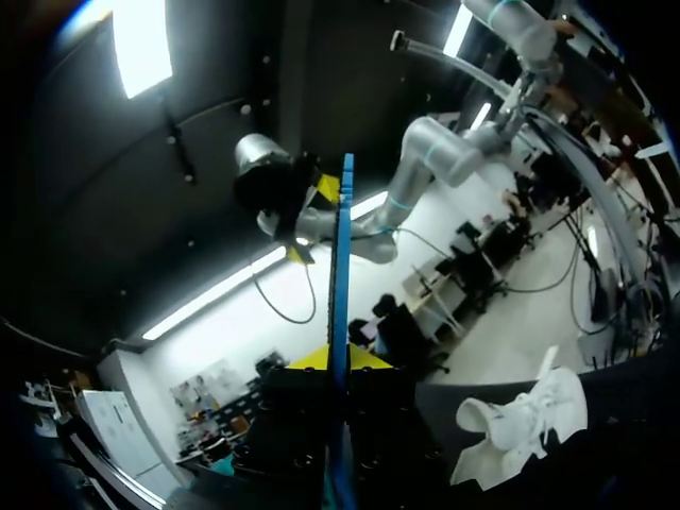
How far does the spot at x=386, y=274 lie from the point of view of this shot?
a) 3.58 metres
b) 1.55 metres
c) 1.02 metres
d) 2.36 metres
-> a
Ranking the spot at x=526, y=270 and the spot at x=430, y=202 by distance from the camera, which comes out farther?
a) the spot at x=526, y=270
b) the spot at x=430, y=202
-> b
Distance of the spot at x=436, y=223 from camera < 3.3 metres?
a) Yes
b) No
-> b
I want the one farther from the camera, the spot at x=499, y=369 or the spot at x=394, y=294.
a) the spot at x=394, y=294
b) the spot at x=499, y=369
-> a
